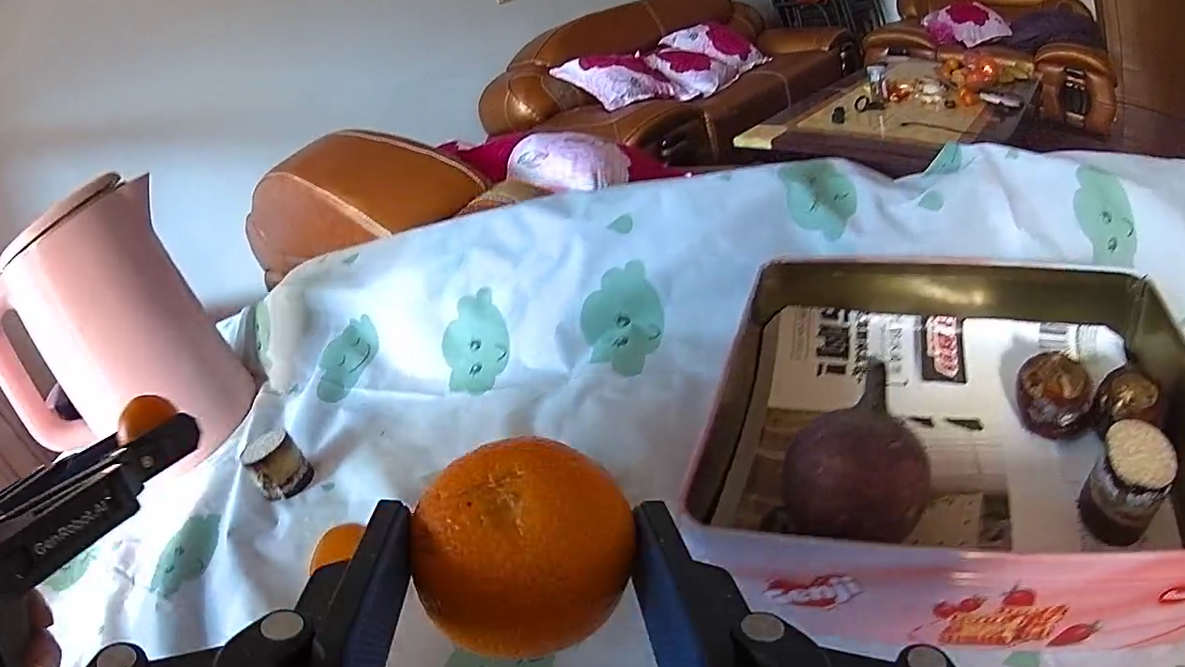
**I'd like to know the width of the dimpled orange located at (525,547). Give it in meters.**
Around 0.044 m

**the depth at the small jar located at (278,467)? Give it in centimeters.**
Around 29.4 cm

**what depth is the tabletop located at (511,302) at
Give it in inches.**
Around 13.1 in

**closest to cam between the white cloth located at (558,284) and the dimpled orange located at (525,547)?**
The dimpled orange

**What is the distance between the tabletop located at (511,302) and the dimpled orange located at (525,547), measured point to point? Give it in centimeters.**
Around 24.3 cm

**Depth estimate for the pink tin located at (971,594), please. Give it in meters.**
Around 0.108 m

